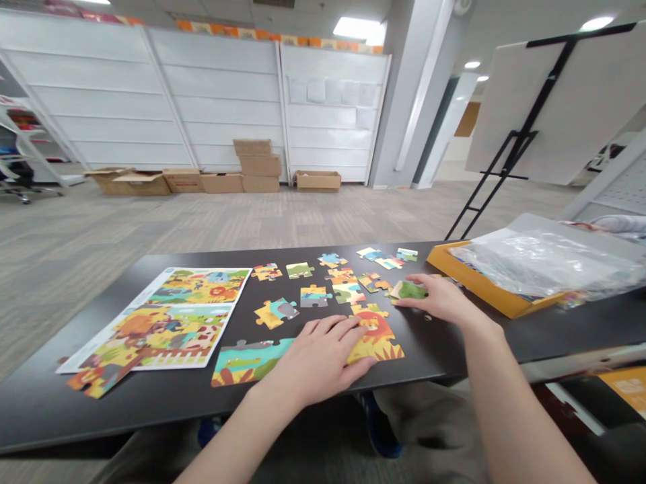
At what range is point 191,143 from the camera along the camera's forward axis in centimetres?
247.4

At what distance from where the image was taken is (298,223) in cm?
193.8

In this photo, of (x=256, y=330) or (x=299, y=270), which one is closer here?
(x=256, y=330)

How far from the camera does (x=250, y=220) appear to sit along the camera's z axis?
2015 millimetres

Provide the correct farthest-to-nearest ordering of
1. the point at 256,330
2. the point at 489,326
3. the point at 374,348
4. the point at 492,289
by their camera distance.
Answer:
1. the point at 492,289
2. the point at 256,330
3. the point at 374,348
4. the point at 489,326

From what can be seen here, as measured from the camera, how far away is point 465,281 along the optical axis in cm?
43.4

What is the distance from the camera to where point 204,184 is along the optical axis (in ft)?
8.476

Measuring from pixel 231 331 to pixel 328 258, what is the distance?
27.9cm

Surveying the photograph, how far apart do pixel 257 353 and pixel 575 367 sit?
0.838 meters

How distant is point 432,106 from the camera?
2307 millimetres

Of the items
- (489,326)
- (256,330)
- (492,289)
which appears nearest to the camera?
(489,326)

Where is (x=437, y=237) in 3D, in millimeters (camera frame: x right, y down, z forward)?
(996, -54, 1777)

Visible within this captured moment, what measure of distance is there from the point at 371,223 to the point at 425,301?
1695 mm

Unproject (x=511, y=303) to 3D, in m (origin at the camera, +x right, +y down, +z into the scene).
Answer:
(0.327, 0.141, 0.345)

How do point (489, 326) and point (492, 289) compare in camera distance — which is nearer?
point (489, 326)

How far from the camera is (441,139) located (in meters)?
2.620

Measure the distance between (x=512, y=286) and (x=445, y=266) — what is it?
5.41 inches

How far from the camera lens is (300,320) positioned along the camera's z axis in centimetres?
34.8

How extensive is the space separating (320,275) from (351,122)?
291.8 centimetres

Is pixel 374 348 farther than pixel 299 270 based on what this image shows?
No

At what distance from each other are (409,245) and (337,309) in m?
1.488

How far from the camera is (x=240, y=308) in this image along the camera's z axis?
37.1cm

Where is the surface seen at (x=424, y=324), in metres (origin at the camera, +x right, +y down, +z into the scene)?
(0.177, 0.189, 0.350)
